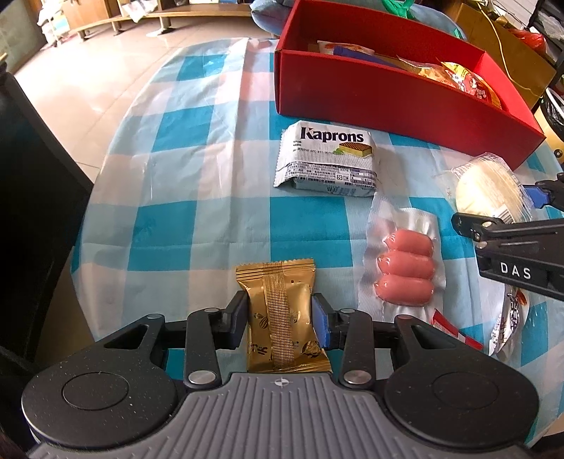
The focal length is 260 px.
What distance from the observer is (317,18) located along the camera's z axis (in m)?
0.26

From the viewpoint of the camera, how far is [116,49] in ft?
2.61

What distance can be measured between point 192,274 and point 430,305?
0.17m

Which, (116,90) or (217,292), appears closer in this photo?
(217,292)

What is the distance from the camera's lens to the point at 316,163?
185 millimetres

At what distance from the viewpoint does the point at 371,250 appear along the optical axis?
0.563 feet

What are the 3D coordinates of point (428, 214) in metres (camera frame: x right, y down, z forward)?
(0.115, -0.019, 0.184)

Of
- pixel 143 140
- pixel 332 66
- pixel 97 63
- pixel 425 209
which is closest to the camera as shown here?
pixel 332 66

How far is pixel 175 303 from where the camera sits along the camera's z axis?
0.554ft

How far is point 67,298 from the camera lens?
31.9 centimetres

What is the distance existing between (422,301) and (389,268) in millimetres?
33

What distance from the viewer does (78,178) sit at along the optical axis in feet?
0.95

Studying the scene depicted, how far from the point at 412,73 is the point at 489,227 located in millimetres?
130

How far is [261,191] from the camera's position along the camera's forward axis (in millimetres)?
195

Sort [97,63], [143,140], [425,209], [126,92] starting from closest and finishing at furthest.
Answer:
[425,209], [143,140], [126,92], [97,63]

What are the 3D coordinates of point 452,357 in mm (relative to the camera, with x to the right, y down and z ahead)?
(50, 35, 61)

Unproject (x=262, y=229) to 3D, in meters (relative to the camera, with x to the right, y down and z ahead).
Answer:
(-0.014, -0.006, 0.184)

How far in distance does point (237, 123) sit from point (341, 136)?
0.310ft

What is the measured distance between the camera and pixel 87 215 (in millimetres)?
181

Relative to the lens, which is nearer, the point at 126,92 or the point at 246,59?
the point at 246,59

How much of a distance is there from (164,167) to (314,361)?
7.46 inches

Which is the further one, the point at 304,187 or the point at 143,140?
the point at 143,140

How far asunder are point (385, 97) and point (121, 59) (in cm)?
112.6
